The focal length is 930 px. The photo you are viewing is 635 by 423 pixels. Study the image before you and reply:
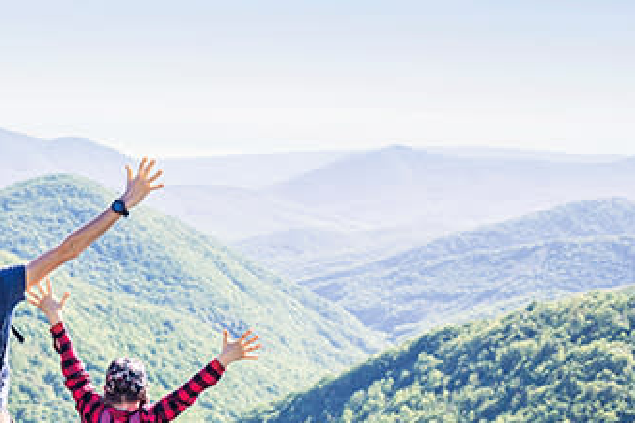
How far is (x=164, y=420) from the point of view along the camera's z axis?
22.8 ft

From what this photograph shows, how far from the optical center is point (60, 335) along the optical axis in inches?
272

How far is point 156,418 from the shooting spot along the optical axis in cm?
689

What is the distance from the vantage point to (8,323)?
631 cm
